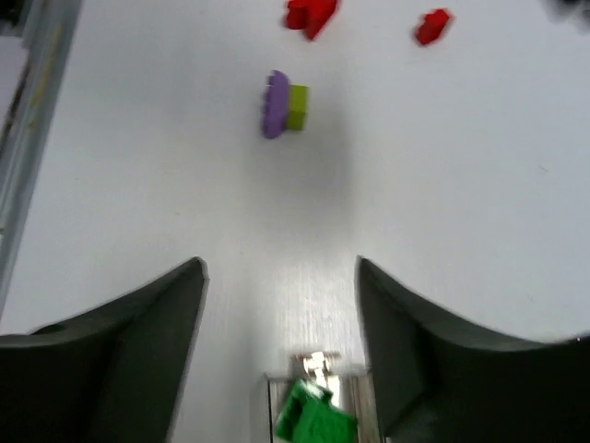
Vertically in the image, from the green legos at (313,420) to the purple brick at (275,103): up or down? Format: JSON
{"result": "up"}
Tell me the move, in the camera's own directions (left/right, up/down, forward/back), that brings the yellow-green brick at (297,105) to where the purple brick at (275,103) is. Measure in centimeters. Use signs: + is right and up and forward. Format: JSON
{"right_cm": -2.2, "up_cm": 0.1, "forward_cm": -0.3}
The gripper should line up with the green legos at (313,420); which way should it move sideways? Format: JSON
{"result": "right"}
